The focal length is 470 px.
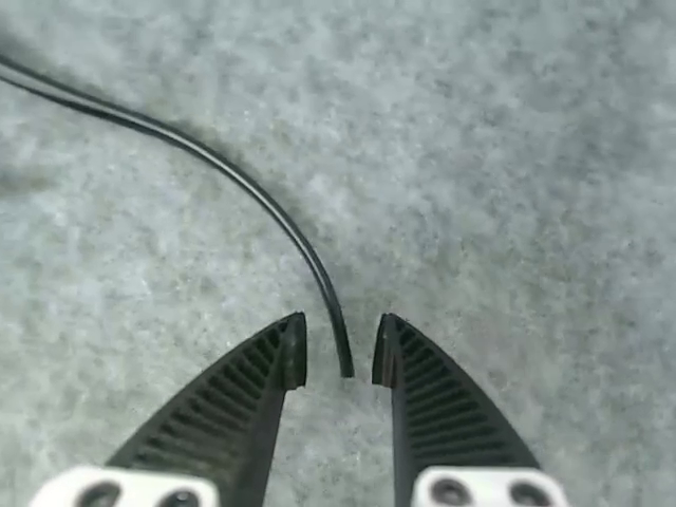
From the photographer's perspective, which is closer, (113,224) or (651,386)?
(113,224)

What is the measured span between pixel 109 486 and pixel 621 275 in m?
0.140

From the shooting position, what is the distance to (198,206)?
0.126 m

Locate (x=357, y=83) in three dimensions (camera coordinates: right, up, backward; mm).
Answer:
(2, 45, -127)

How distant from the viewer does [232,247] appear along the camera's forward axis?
0.128 metres

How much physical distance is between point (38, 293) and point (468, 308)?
0.116 meters

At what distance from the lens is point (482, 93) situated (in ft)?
0.431

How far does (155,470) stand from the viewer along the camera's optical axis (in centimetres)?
7.6

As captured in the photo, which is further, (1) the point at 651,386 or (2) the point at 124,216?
(1) the point at 651,386

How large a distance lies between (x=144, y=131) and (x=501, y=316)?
0.110m

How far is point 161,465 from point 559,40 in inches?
5.50

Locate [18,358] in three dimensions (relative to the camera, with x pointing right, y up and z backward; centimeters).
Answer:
(-8.7, -2.7, -12.5)

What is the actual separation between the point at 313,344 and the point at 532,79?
0.096 m

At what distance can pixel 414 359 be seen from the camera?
109mm

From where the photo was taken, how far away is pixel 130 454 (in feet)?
0.260

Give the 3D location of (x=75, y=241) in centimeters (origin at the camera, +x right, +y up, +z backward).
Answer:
(-7.0, 0.3, -12.3)

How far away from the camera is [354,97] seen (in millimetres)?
127

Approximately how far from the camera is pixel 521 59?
131 millimetres

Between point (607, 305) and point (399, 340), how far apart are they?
2.80 inches

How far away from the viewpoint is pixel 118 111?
0.120 meters
